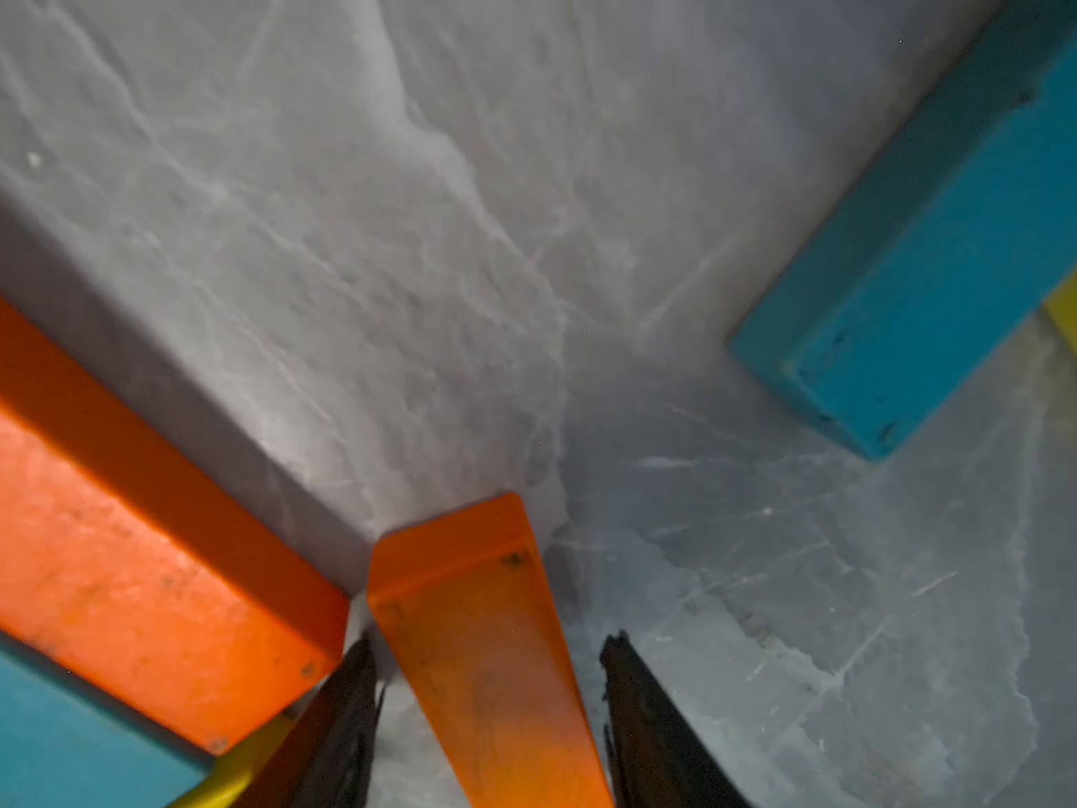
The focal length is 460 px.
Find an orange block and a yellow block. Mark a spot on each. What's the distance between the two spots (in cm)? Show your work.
Orange block: at (462, 608), depth: about 7.8 cm
Yellow block: at (206, 800), depth: about 9.0 cm
Difference in the image plane: about 6.4 cm
Depth difference = 9.0 - 7.8 = 1.2 cm
Distance = sqrt(difference in the image plane^2 + depth difference^2) = sqrt(6.4^2 + 1.2^2) = 6.5 cm
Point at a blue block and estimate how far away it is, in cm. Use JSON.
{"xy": [1026, 156], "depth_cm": 6.3}
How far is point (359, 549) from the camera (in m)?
0.09
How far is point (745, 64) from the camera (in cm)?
6.8
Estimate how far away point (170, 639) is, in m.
0.08
